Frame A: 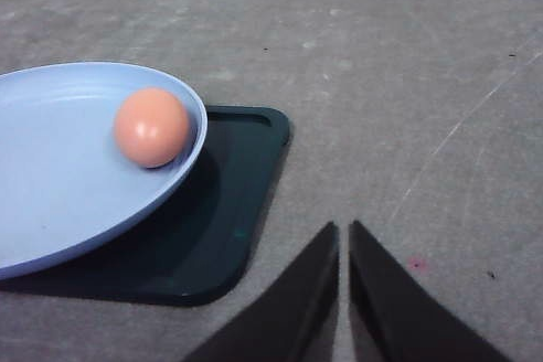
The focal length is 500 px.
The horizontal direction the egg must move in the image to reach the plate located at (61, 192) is left.
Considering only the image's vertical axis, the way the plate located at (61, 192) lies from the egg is down.
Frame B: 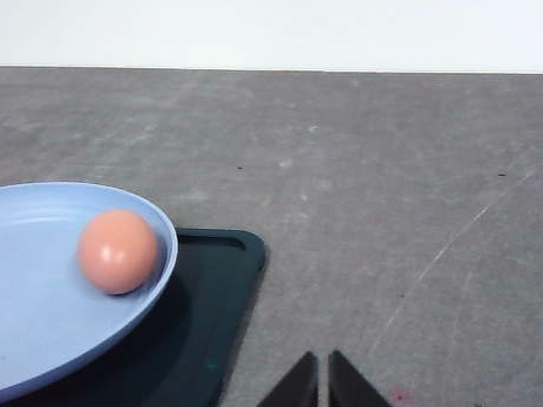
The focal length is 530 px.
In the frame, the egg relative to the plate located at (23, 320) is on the right.
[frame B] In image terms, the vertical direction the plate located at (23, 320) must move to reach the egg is up.
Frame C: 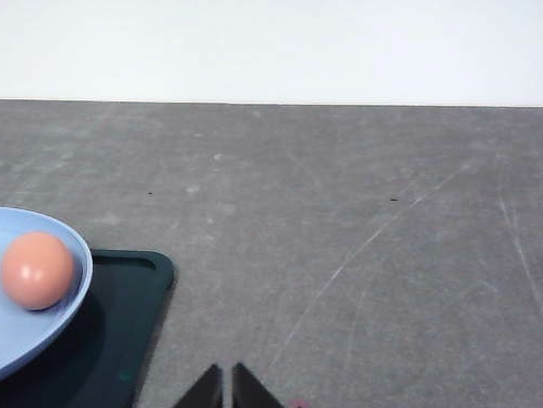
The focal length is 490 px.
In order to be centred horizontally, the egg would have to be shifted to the right.
